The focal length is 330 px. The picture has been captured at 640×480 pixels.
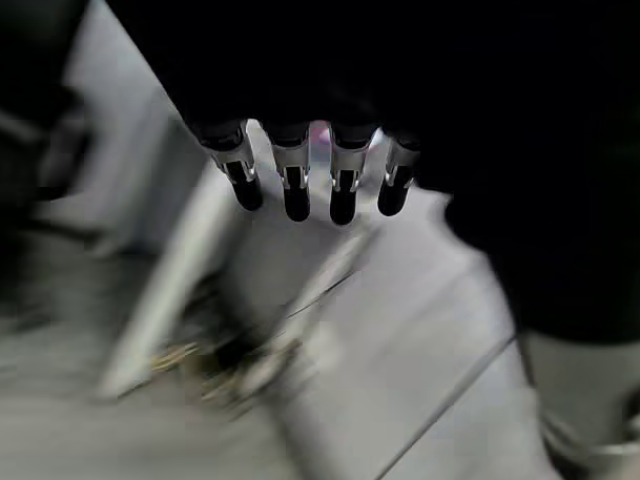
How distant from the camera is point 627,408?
13.4cm

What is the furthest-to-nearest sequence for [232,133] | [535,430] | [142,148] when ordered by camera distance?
[142,148], [535,430], [232,133]

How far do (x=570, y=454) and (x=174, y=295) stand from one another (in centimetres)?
66.8

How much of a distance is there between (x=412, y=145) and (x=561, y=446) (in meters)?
0.185

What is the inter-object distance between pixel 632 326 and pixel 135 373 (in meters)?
0.860

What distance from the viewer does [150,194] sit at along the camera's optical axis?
121.9 centimetres

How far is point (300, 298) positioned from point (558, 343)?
30.83 inches

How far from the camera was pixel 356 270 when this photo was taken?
2.948 feet

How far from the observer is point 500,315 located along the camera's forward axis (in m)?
0.615

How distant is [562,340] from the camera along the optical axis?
127 mm

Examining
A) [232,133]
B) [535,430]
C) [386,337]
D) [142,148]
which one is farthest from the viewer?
[142,148]

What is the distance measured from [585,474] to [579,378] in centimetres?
7.4

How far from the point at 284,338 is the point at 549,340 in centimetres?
82.5

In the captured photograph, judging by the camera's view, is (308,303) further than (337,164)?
Yes

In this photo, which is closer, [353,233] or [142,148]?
[353,233]

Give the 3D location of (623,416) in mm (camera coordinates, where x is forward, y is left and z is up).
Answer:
(136, -132, -77)

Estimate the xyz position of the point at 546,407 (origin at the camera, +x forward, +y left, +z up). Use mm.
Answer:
(156, -111, -82)

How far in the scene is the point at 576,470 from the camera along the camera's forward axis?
0.168 meters

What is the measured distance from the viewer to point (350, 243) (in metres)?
0.855

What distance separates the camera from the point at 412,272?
78.1 cm

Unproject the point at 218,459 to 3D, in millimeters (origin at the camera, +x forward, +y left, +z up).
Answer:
(747, 235, -509)

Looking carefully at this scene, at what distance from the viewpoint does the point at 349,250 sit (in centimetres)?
84.9

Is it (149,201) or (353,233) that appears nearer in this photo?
(353,233)
